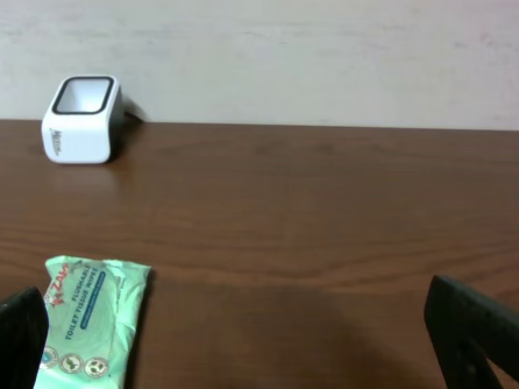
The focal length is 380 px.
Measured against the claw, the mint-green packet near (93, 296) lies left.
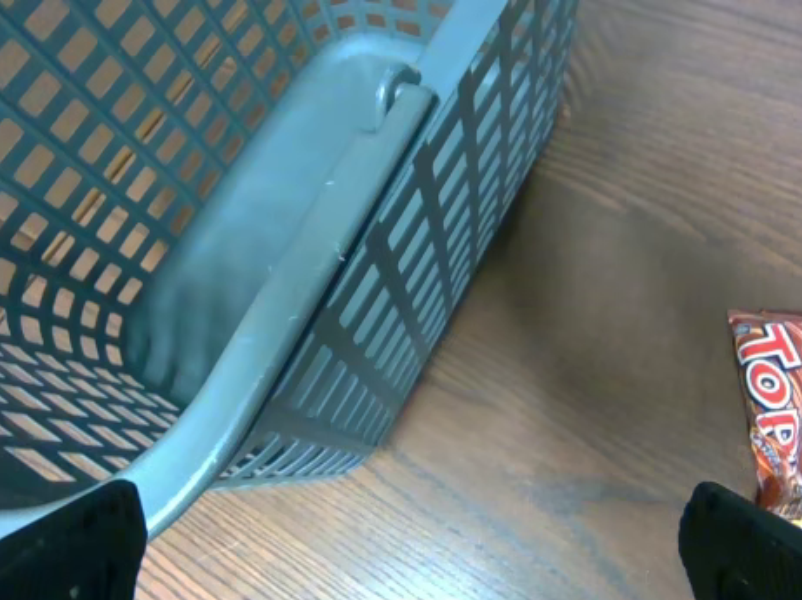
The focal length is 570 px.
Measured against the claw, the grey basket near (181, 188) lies left.
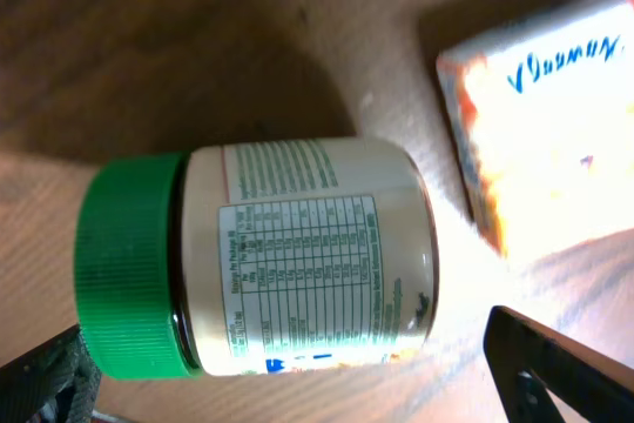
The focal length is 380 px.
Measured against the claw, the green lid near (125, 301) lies left.
